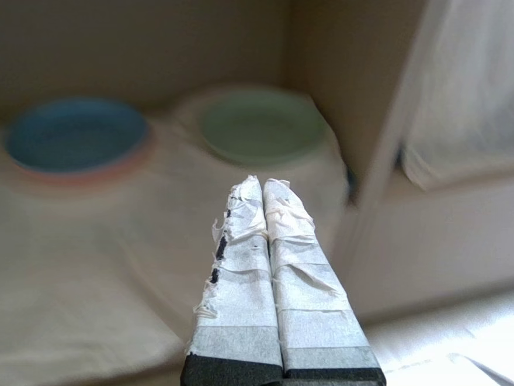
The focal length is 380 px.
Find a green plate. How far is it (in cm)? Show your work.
Location: (261, 125)
Opposite edges: (200, 131), (325, 125)
Size in pixels = sqrt((325 - 200)^2 + (131 - 125)^2) = 125 px
Actual size ≈ 19.1 cm
Distance = focal length * actual size / size in pixels = 380 * 19.1 / 125 = 58.1 cm
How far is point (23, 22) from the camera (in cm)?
58.6
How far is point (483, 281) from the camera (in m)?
0.89
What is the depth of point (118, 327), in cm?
50.8
